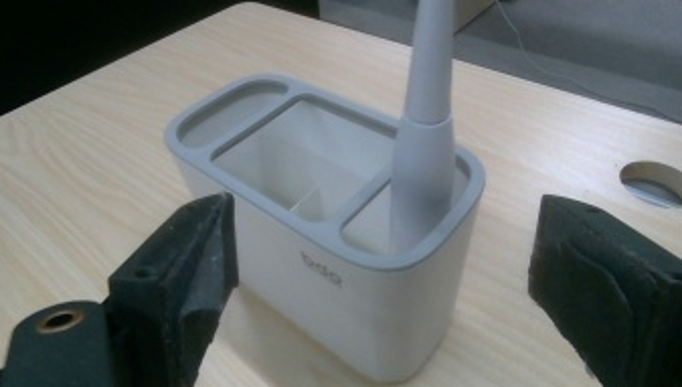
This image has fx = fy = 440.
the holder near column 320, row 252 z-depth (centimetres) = 16
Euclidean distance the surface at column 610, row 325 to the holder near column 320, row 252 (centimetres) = 10
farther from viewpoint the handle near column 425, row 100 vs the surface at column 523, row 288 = surface at column 523, row 288
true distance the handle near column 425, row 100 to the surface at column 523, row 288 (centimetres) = 18
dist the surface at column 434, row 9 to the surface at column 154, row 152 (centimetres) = 33
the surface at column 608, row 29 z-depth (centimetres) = 163
